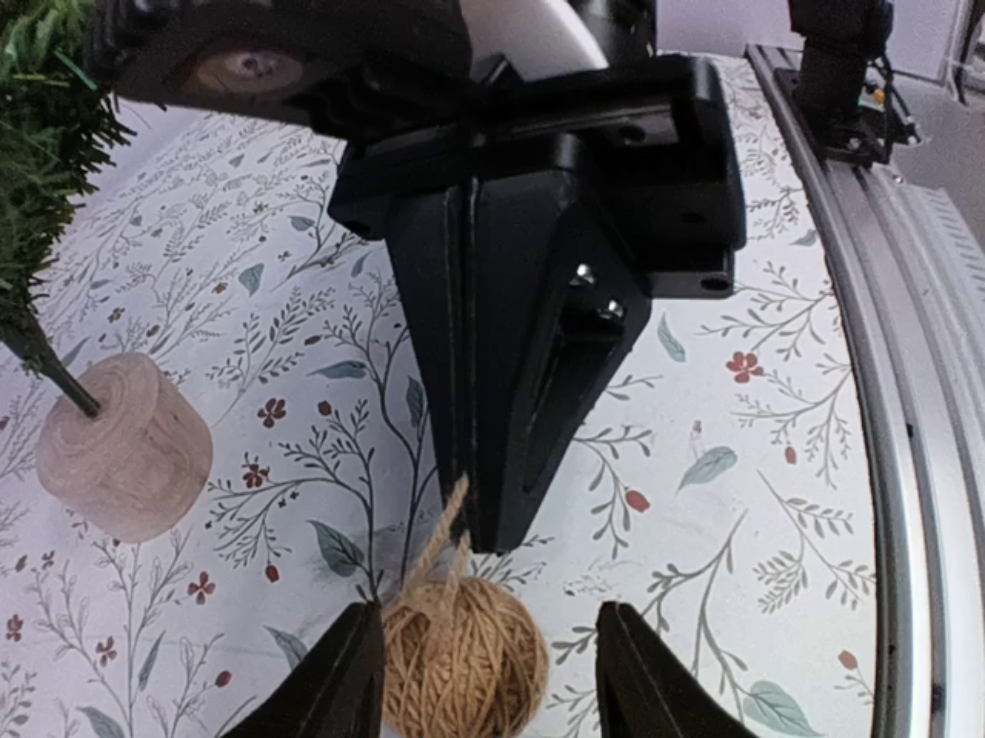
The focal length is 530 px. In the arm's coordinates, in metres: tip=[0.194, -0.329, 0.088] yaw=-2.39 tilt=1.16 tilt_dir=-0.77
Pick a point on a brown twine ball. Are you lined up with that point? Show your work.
Brown twine ball: at (467, 652)
Where the gripper would land if it went straight down: (506, 652)
Error right in the picture ≈ -0.009 m
Error up in the picture ≈ -0.001 m
Picture right, in the arm's axes = (cos(yaw), sin(yaw)) = (cos(-2.39), sin(-2.39)) = (-0.731, -0.683)
Picture up, in the arm's axes = (-sin(yaw), cos(yaw)) = (0.683, -0.731)
Move = error right × picture right + error up × picture up = -0.009 × (-0.731, -0.683) + (-0.001) × (0.683, -0.731) = (0.006, 0.007) m
Target = tip + move = (0.194, -0.329) + (0.006, 0.007) = (0.200, -0.322) m
Distance to move = √(0.006² + 0.007²) = 0.009 m
Lined up (within 0.02 m)? 0.009 < 0.02, so yes
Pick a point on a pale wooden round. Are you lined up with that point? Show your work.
Pale wooden round: at (131, 468)
Where the gripper would land if it went straight down: (506, 652)
Error right in the picture ≈ -0.154 m
Error up in the picture ≈ 0.062 m
Picture right, in the arm's axes = (cos(yaw), sin(yaw)) = (cos(-2.39), sin(-2.39)) = (-0.731, -0.683)
Picture up, in the arm's axes = (-sin(yaw), cos(yaw)) = (0.683, -0.731)
Move = error right × picture right + error up × picture up = -0.154 × (-0.731, -0.683) + 0.062 × (0.683, -0.731) = (0.155, 0.060) m
Target = tip + move = (0.194, -0.329) + (0.155, 0.060) = (0.349, -0.269) m
Distance to move = √(0.155² + 0.060²) = 0.166 m
Lined up (within 0.02 m)? 0.166 ≥ 0.02, so no
